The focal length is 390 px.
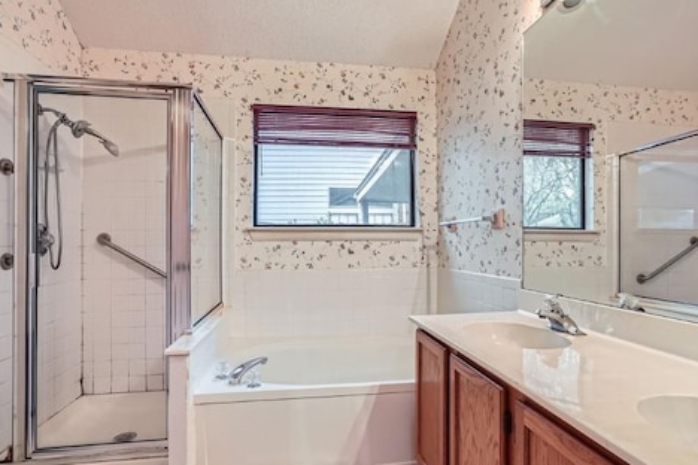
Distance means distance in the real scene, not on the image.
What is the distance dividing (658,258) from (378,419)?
1.29 metres

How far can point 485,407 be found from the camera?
107cm

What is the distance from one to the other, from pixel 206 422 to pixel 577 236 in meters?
1.75

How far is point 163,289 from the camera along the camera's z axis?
8.45 feet

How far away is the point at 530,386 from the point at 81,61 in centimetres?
303

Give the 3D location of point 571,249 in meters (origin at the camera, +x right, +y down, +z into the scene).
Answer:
(0.92, 0.07, 1.59)

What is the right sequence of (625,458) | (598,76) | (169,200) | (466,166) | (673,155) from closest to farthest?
(625,458) → (673,155) → (598,76) → (169,200) → (466,166)

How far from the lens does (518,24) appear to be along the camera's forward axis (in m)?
1.89

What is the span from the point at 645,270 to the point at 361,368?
161 centimetres

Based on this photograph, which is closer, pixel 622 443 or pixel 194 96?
pixel 622 443

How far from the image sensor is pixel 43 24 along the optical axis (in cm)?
219

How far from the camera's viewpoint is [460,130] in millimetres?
2446

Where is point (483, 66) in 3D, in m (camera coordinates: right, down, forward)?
(0.74, -0.91, 2.16)

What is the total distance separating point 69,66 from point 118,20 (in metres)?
0.40

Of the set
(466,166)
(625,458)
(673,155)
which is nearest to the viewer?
(625,458)

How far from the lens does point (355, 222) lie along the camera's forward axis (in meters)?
2.76

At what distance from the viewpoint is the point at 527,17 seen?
1.83 metres

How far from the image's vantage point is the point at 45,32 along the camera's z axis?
7.24 feet

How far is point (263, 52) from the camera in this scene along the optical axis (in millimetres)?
2616

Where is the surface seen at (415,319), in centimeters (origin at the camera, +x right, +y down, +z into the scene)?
(28, 37, 160)

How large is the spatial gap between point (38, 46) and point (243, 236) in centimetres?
147

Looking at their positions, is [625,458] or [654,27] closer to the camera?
[625,458]

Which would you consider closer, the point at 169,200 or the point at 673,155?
the point at 673,155
